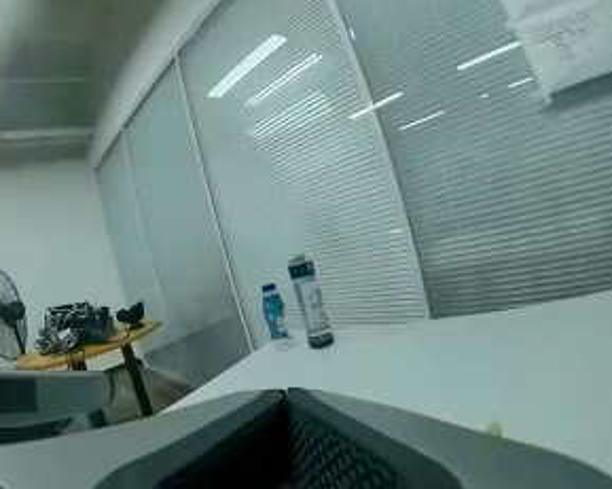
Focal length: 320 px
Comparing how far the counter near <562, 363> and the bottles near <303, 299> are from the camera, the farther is the bottles.
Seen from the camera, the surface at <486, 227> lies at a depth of 0.9m.
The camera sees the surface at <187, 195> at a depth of 2.0m.
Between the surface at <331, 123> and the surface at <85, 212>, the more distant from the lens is the surface at <85, 212>.
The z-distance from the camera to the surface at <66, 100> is 3.0m.
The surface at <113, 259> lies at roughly 3.2m from the camera.
